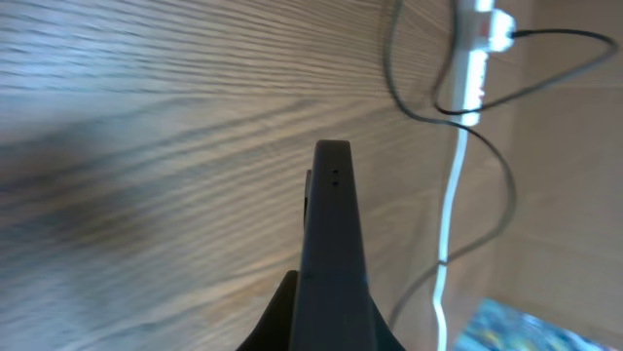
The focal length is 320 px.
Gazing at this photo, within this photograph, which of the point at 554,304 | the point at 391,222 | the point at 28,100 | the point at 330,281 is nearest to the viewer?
the point at 330,281

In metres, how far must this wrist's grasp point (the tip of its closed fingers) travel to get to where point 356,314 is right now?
0.034

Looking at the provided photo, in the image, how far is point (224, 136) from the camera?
20.1 cm

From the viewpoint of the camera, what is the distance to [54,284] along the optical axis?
0.483ft

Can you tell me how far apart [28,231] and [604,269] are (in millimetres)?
1019

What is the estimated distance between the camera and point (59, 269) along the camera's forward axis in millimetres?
148

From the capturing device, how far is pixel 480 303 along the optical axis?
0.847m

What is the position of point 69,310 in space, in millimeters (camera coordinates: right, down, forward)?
(-119, 66, 153)

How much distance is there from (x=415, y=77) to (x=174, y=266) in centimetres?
32.3

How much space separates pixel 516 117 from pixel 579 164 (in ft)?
0.579

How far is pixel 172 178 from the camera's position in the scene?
18.1cm

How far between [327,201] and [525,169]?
903mm

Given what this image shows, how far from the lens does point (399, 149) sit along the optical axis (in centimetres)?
37.2

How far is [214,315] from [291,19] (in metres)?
0.214

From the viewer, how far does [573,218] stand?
75.8cm

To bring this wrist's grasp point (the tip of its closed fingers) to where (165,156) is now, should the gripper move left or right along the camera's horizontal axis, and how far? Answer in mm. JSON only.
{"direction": "left", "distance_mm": 81}

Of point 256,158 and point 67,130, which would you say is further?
point 256,158

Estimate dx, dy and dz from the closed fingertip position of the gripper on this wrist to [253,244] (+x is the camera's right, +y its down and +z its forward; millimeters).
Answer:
(-42, 16, 137)

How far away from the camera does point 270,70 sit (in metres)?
0.218

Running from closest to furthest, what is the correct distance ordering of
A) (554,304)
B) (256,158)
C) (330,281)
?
1. (330,281)
2. (256,158)
3. (554,304)

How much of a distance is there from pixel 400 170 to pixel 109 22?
0.317m

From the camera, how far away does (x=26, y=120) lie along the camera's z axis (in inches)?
5.16

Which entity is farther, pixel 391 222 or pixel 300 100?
pixel 391 222

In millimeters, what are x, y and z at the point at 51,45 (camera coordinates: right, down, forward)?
(-111, -55, 133)

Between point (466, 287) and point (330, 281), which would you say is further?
point (466, 287)

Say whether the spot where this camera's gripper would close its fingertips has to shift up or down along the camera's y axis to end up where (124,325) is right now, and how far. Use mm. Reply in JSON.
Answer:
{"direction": "down", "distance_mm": 49}

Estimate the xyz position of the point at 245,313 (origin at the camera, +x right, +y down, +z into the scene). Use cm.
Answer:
(-5.0, 10.3, 23.8)
